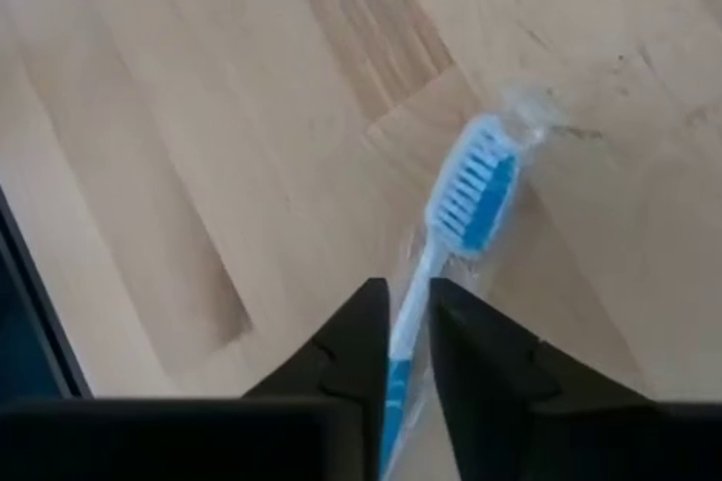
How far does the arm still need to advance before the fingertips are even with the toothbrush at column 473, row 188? around 0.6 cm
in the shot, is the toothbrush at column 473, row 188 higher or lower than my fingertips higher
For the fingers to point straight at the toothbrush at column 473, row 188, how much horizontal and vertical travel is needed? right: 1.4 cm / up: 2.3 cm
